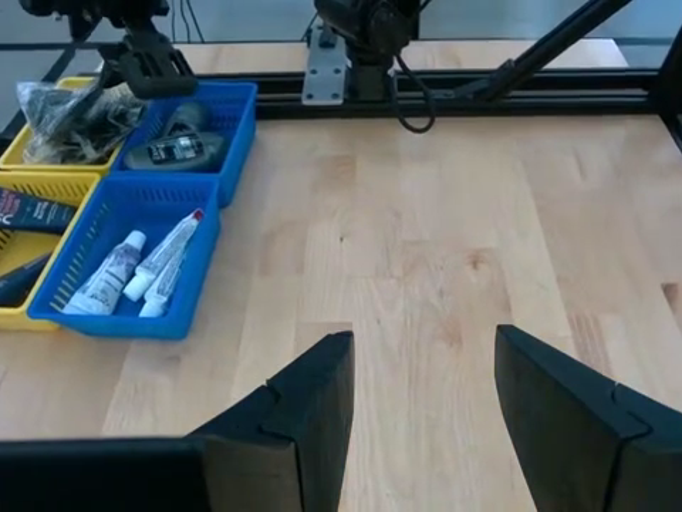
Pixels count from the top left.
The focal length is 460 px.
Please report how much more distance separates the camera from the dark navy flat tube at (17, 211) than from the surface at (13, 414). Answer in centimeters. 7.3 centimeters
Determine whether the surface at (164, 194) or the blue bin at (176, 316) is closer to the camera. The blue bin at (176, 316)
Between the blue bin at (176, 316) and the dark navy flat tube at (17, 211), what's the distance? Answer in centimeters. 20.5 centimeters
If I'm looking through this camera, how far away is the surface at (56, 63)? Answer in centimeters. 226.3 centimeters
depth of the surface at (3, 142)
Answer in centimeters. 52.2 centimeters
